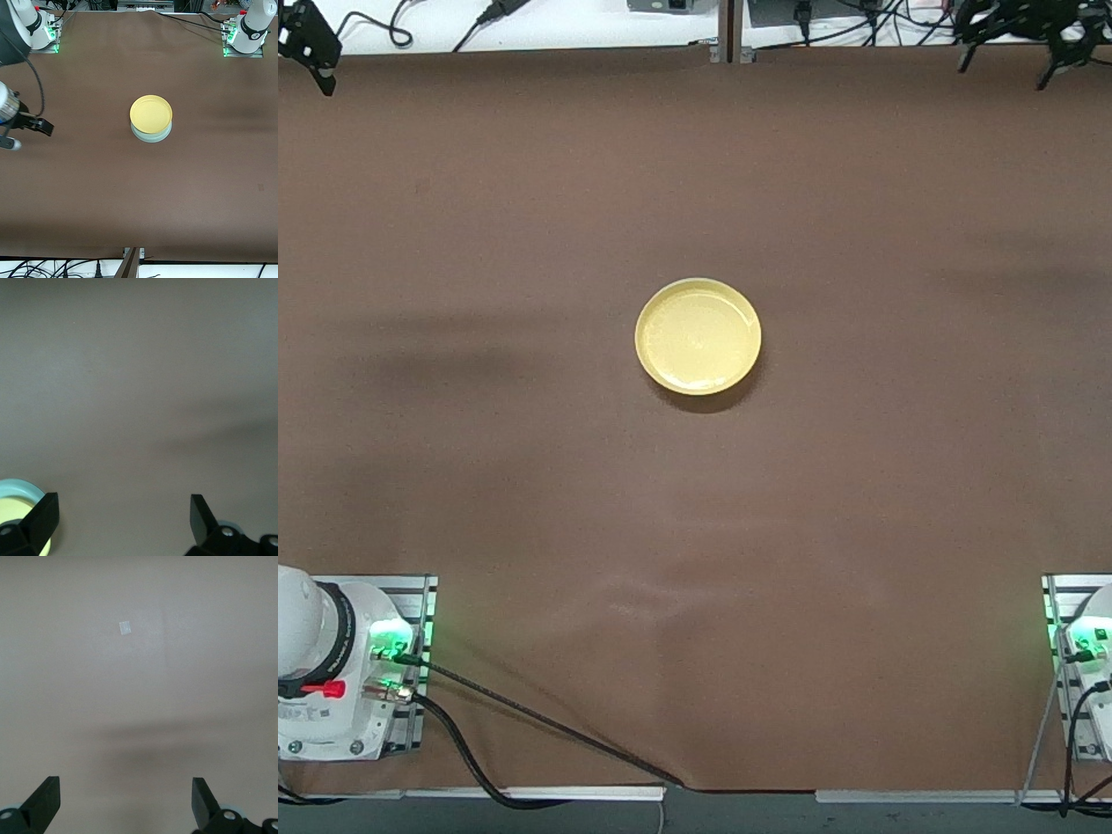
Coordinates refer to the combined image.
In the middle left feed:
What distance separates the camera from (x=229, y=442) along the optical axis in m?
0.471

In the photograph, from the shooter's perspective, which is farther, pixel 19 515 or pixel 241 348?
pixel 19 515

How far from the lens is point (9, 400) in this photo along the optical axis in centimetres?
49.8

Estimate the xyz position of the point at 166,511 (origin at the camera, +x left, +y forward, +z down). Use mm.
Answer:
(-61, 506, 214)

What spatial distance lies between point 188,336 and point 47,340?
0.292m

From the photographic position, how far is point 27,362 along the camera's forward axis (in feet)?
1.578

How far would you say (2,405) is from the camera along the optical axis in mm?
501

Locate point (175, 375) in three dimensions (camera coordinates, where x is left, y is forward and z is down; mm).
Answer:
(-74, 460, -85)

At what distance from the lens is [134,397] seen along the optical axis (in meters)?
0.474

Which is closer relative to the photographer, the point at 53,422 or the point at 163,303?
the point at 163,303

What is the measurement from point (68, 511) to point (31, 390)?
293 mm

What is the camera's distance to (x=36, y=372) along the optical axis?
0.483 metres

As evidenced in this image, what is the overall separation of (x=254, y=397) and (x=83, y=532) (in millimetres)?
494

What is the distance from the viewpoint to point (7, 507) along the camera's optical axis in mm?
494

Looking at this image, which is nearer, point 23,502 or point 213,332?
point 213,332

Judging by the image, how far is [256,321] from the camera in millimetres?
431

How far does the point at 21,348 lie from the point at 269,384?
52.1 cm
